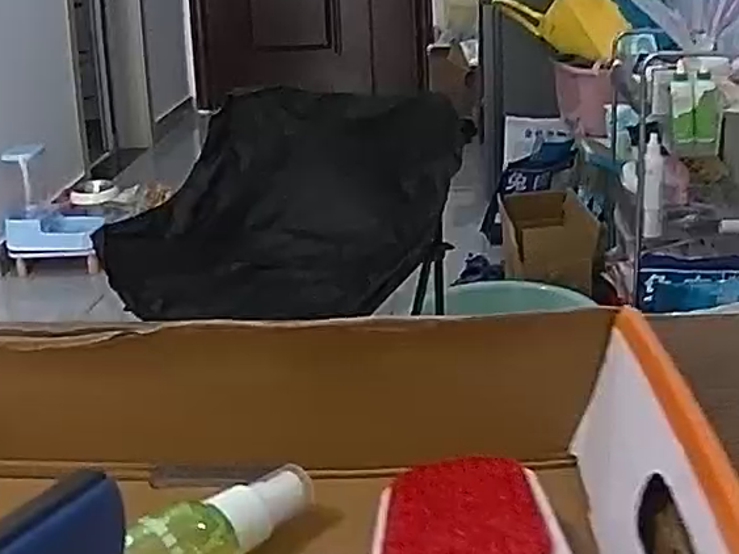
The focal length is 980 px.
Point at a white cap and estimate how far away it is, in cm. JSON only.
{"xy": [256, 508], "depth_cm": 33.5}
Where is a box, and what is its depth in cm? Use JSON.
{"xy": [548, 230], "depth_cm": 223.8}
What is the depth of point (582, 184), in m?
2.56
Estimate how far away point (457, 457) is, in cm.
35.4
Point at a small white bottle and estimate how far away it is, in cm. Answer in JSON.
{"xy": [656, 159], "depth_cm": 195.7}
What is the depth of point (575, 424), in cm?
38.9
